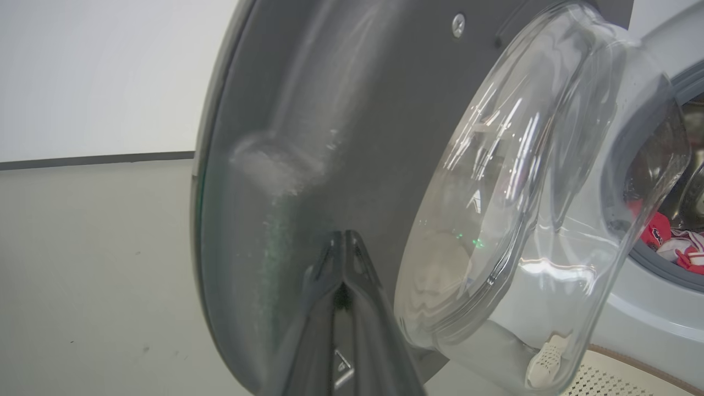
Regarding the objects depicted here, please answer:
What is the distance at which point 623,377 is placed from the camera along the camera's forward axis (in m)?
0.45

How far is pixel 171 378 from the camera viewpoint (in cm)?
44.1

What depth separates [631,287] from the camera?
41.0 cm

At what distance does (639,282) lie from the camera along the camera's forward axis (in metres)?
0.40

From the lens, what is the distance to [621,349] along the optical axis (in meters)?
0.44

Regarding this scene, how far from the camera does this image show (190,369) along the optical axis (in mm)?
440
